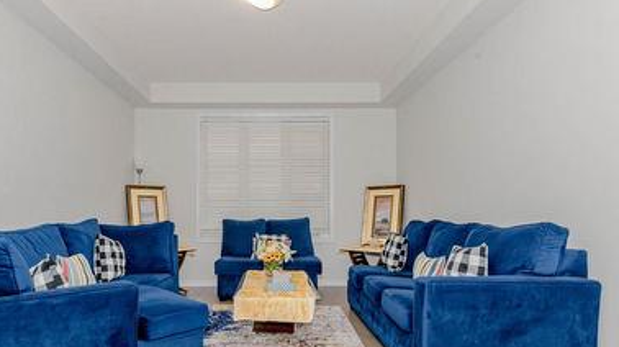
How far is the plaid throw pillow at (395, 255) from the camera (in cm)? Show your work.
Endpoints: (394, 234), (394, 272)
Physical span ≈ 39.8 cm
Span in pixels = 272 - 234 = 38 px
Focal length ≈ 470 px
Depth = focal length * physical span / span in pixels = 470 * 39.8 / 38 = 492.3 cm
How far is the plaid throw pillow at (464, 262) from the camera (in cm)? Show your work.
Endpoints: (446, 260), (488, 260)
Physical span ≈ 28.4 cm
Span in pixels = 488 - 446 = 42 px
Depth = focal length * physical span / span in pixels = 470 * 28.4 / 42 = 317.8 cm
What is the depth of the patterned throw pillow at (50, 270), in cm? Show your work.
Endpoints: (29, 272), (66, 273)
Physical span ≈ 21.4 cm
Span in pixels = sqrt((66 - 29)^2 + (273 - 272)^2) = 37 px
Depth = focal length * physical span / span in pixels = 470 * 21.4 / 37 = 271.8 cm
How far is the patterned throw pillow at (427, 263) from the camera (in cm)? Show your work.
Endpoints: (413, 265), (446, 265)
Physical span ≈ 26.2 cm
Span in pixels = 446 - 413 = 33 px
Depth = focal length * physical span / span in pixels = 470 * 26.2 / 33 = 373.2 cm
